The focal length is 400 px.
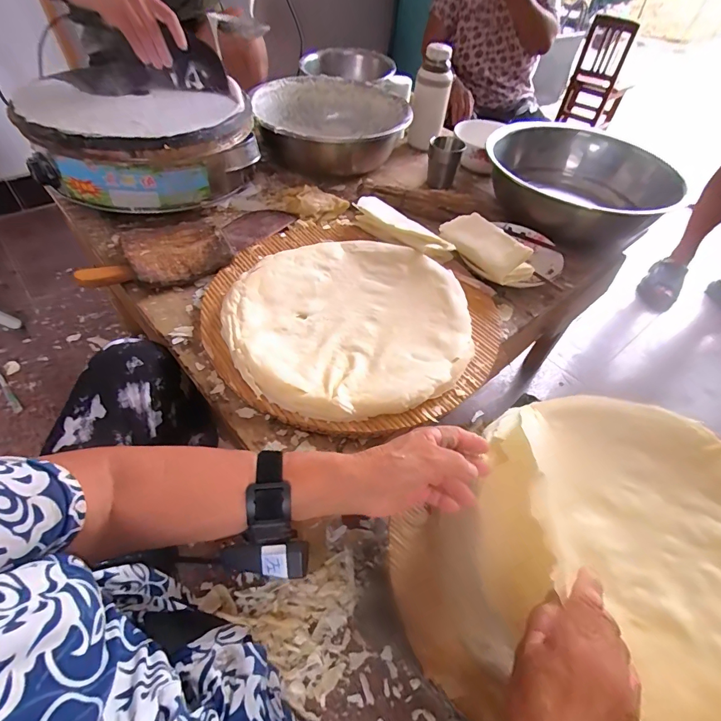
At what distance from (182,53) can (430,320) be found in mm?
653

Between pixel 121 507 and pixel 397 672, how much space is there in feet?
2.069

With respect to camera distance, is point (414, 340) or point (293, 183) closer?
point (414, 340)

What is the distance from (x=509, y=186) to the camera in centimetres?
78.0

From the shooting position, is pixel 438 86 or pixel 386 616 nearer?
pixel 386 616

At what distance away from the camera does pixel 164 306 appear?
588 millimetres

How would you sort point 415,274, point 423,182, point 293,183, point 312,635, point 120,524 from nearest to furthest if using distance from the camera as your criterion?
point 120,524 → point 415,274 → point 312,635 → point 293,183 → point 423,182

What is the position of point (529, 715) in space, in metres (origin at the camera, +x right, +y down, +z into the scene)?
(0.118, 0.247, 0.280)

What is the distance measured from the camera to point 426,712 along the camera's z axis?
0.660m

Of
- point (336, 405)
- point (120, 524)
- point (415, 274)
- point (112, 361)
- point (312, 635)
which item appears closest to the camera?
point (120, 524)

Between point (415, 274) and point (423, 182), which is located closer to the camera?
point (415, 274)

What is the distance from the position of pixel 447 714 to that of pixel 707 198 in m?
1.758

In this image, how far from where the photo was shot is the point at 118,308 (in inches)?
46.89

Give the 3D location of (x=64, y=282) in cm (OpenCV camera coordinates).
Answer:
(-96.4, -25.5, 131.0)

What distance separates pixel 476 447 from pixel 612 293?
1.703m

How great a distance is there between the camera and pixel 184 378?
0.564m

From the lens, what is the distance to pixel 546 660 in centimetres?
29.3

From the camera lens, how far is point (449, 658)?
46.7 centimetres

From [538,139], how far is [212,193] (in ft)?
2.255

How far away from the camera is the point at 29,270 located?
134.6 centimetres

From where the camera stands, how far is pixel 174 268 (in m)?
0.621

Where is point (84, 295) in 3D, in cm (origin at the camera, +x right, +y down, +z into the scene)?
(-88.4, -20.8, 128.6)

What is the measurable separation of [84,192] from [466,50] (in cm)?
138.2
